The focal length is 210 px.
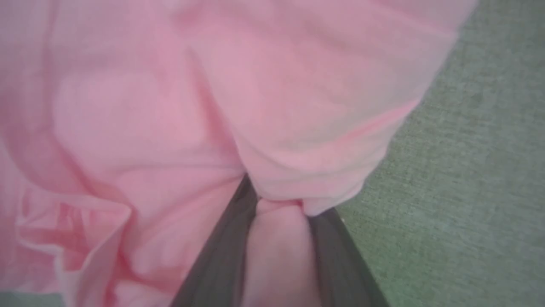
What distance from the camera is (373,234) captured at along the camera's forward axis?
0.091m

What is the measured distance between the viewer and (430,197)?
8.6 cm

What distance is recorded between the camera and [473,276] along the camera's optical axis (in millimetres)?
83

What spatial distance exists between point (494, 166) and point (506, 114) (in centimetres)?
2.1

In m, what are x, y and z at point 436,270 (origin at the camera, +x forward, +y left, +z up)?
(0.086, -0.069, -0.050)

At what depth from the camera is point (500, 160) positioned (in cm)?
8.1

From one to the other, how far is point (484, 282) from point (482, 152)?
2.11 inches

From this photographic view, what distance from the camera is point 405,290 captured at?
0.293ft

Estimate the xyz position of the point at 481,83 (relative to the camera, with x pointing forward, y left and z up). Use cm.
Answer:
(8.2, -8.4, 2.8)

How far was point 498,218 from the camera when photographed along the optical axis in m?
0.081

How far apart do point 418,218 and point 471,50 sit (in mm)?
72

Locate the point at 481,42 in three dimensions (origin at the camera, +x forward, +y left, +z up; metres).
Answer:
(0.082, -0.085, 0.045)

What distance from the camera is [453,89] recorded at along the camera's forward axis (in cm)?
8.4

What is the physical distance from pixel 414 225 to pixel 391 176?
2.3cm

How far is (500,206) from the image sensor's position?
8.1cm

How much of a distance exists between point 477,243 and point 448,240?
0.011 metres

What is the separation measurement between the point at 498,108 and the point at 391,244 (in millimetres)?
70

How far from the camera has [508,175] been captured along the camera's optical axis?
80 millimetres
